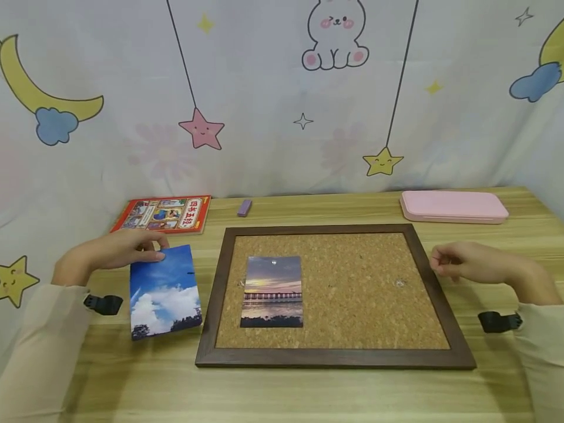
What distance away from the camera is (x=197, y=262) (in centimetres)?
56.3

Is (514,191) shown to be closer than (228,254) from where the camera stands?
No

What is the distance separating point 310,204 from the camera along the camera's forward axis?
69.7cm

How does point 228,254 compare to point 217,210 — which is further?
point 217,210

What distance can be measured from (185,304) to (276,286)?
15.6 centimetres

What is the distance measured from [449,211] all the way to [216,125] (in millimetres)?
524

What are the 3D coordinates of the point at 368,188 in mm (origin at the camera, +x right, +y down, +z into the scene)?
(211, -63, 711)

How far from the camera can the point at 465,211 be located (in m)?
0.605

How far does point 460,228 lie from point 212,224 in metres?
0.525

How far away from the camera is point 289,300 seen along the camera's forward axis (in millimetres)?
495

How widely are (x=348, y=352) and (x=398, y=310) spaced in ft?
0.373

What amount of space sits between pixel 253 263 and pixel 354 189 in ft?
1.085

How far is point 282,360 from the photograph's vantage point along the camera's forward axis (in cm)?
42.1

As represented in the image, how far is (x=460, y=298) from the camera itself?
0.483 metres

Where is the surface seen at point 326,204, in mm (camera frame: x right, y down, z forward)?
(107, -18, 692)

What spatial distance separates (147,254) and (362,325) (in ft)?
1.198

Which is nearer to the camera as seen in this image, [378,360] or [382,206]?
[378,360]

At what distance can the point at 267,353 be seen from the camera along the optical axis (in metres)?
0.429

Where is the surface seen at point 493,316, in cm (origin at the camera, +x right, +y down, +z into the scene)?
(28.8, 15.9, 39.7)

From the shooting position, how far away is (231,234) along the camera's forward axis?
61.6cm

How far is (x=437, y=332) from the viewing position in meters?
0.441

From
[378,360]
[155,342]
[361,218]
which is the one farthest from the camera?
[361,218]

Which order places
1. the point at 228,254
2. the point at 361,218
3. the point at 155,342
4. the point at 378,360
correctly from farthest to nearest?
1. the point at 361,218
2. the point at 228,254
3. the point at 155,342
4. the point at 378,360
